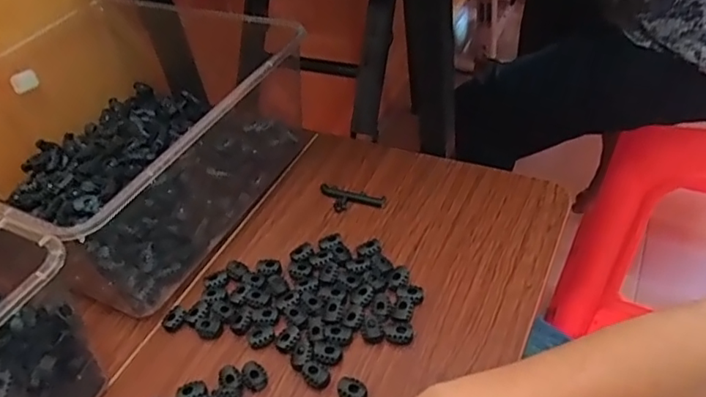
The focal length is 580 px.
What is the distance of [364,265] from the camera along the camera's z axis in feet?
1.648

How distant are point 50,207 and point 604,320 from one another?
75.9 centimetres

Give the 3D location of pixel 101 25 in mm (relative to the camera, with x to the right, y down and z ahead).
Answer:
(-286, -197, 657)

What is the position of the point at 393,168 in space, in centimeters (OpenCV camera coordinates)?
(4.2, -3.1, 59.6)

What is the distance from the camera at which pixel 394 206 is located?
560 mm

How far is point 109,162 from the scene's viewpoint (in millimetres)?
564

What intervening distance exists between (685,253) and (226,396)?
0.884 metres

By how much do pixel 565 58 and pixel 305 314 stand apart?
0.452 metres

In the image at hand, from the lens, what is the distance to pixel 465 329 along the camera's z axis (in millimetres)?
461

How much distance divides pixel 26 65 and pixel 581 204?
2.902ft

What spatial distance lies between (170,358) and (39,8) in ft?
1.328

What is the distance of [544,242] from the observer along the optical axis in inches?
19.89

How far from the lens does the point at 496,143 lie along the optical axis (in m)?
0.861

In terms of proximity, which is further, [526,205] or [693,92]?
[693,92]

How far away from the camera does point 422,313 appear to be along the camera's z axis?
0.469 metres

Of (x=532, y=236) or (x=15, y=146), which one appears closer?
(x=532, y=236)

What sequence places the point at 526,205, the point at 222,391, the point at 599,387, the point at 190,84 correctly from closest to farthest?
the point at 599,387 → the point at 222,391 → the point at 526,205 → the point at 190,84

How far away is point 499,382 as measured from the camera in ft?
1.079

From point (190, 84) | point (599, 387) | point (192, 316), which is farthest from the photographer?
point (190, 84)

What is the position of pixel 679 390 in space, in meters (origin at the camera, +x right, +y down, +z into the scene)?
(0.187, 0.110, 0.331)

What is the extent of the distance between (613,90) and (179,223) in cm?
50.1

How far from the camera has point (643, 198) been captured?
755 millimetres

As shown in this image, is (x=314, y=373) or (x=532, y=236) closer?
(x=314, y=373)
